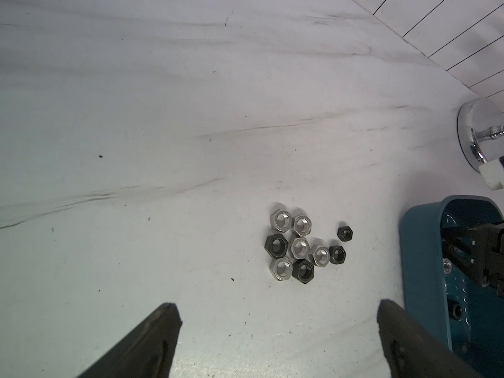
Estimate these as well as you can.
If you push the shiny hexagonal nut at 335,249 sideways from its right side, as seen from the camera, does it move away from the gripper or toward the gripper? toward the gripper
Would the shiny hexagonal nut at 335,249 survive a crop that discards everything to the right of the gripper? no
